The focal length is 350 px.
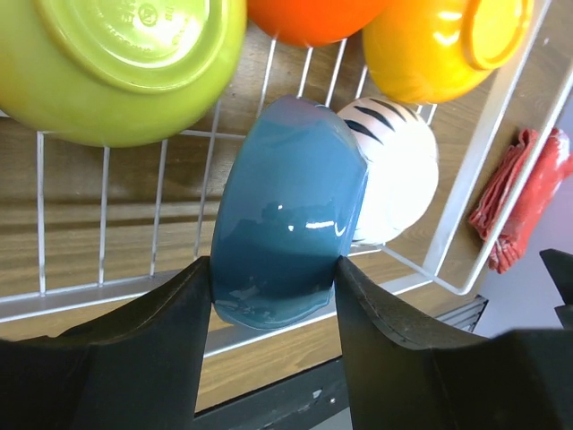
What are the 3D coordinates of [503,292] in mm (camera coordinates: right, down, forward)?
(486, 166, 786)

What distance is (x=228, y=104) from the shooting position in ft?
0.778

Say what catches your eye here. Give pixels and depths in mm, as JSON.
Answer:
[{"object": "blue bowl", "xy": [286, 215], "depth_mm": 126}]

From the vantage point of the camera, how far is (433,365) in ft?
0.155

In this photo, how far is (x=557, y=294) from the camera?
2.334 feet

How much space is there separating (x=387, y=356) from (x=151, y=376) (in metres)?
0.054

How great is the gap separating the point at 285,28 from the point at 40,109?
0.117m

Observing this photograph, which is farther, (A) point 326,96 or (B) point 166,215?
(A) point 326,96

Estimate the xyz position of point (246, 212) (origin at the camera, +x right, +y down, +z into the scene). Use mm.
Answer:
(-15, -2, 126)

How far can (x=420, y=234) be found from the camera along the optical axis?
490 mm

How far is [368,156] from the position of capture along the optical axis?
0.218 meters

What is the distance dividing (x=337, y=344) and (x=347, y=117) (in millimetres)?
340

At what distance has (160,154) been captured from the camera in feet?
0.729

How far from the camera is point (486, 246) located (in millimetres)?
253

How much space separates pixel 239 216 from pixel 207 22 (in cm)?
6.3

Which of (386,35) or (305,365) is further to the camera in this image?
(305,365)

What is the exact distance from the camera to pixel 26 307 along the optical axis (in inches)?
6.35

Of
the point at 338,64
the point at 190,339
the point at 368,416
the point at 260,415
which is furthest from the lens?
the point at 260,415
